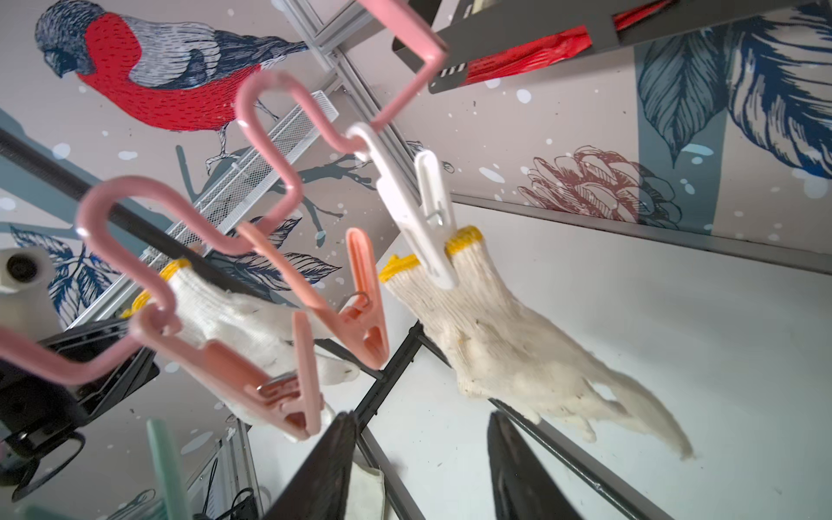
Question: If a box is put right beside the yellow cuff located at [469, 232] on its right-hand side in the picture, is it horizontally closer to the stained canvas glove located at [241, 320] than the yellow cuff located at [469, 232] is?
Answer: no

Question: With focus locked on the stained canvas glove located at [241, 320], does the yellow cuff located at [469, 232] sit in front of the focus or behind the focus?
Answer: in front of the focus

Question: Trimming a strip off just one side edge, which side, right or left, would you crop to cut out the stained canvas glove located at [241, 320] but keep the yellow cuff located at [469, 232]?
Answer: left

Question: If a cord tied at the lens exactly reached the stained canvas glove located at [241, 320], would it be too short for the yellow cuff located at [469, 232]?
Answer: no

